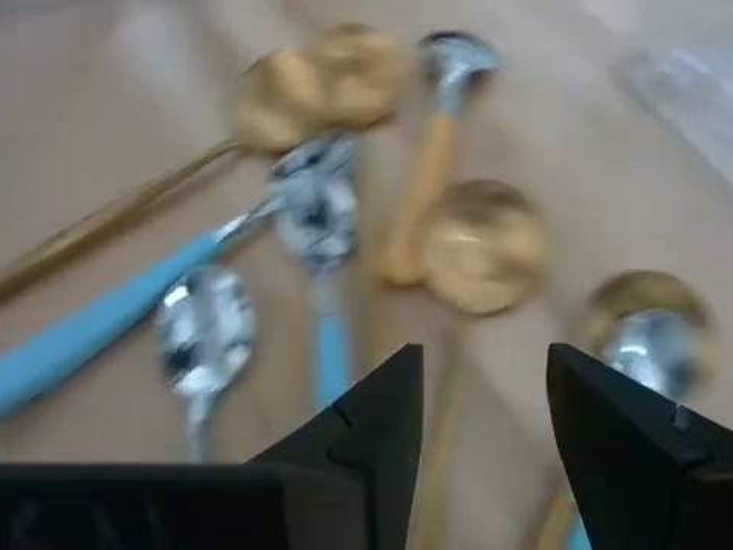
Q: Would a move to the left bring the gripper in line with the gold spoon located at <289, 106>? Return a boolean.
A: true
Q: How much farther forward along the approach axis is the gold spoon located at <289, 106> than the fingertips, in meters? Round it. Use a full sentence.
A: Along the tool axis, the gold spoon located at <289, 106> sits beyond the tool tip by 0.13 m.
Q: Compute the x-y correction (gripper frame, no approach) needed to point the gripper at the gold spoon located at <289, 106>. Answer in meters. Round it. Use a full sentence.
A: The alignment correction needed for the gold spoon located at <289, 106> in the gripper frame is 0.07 m left and 0.05 m up.
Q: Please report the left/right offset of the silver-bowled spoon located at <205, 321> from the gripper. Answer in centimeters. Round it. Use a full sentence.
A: With respect to the gripper tips, the lateral displacement of the silver-bowled spoon located at <205, 321> is 9 cm left.
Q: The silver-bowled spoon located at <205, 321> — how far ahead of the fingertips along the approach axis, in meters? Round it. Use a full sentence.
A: Along the tool axis, the silver-bowled spoon located at <205, 321> sits beyond the tool tip by 0.05 m.
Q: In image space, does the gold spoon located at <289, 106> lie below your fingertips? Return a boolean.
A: False.
